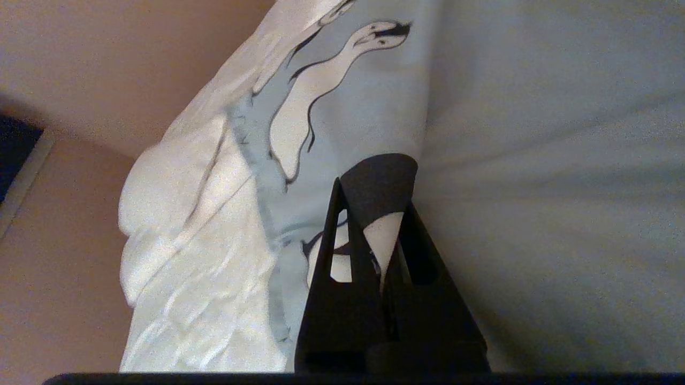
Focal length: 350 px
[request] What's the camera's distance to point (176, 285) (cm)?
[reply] 124.0cm
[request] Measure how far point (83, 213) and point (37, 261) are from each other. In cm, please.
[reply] 38.6cm
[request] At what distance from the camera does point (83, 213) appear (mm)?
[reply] 2226mm
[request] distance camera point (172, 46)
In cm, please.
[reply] 204.7cm
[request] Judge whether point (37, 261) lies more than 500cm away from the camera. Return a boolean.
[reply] false
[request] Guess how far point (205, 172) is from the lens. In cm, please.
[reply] 118.7cm
